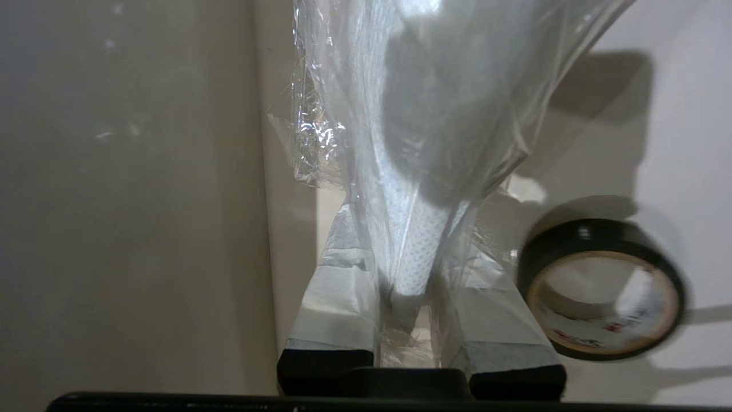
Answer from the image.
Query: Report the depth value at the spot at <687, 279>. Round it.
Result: about 16 centimeters
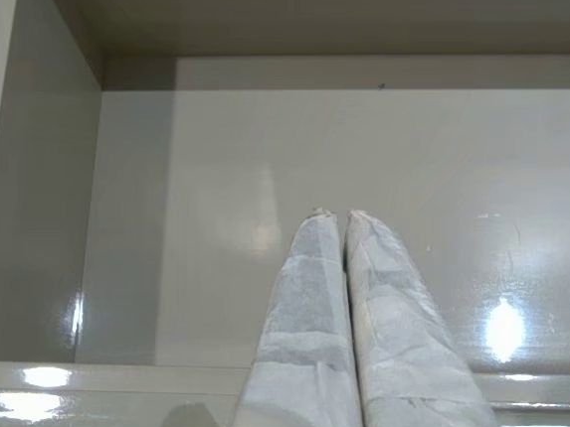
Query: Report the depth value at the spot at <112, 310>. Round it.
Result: about 46 centimeters
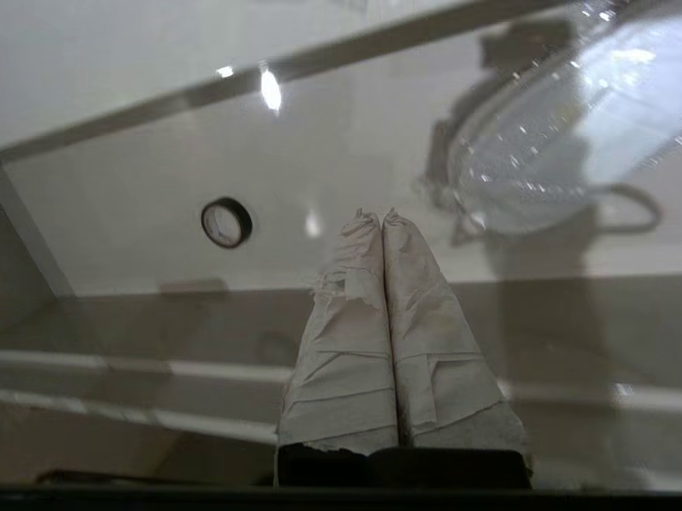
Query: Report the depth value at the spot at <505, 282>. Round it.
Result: about 46 centimeters
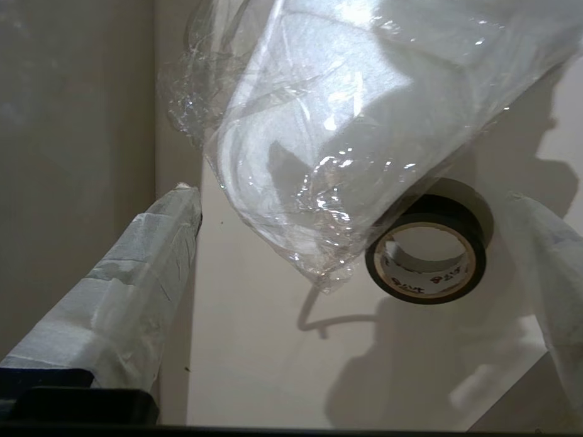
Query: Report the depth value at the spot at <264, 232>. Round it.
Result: about 21 centimeters
